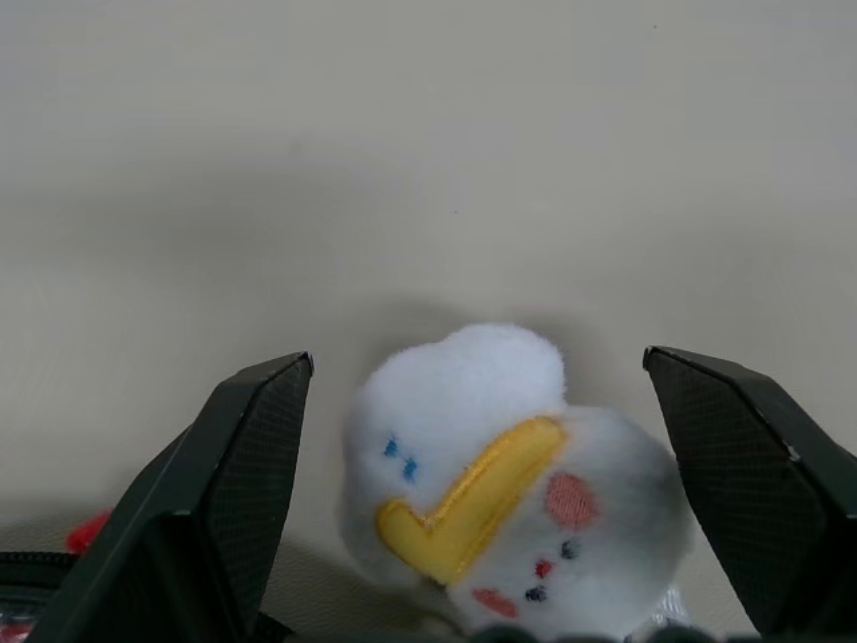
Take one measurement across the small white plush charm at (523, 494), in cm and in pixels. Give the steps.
Actual size ≈ 6.3 cm
Endpoints: (354, 400), (672, 577)
Size in pixels = √((672 − 354)² + (577 − 400)²) = 364 px
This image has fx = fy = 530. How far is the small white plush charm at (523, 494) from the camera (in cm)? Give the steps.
Depth = focal length × actual size ÷ size in pixels = 530 × 6.3 ÷ 364 = 9.2 cm
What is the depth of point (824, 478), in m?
0.060
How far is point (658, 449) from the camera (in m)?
0.092
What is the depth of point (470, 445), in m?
0.096
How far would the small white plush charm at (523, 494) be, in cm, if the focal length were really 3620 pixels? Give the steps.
Depth = focal length × actual size ÷ size in pixels = 3620 × 6.3 ÷ 364 = 62.7 cm
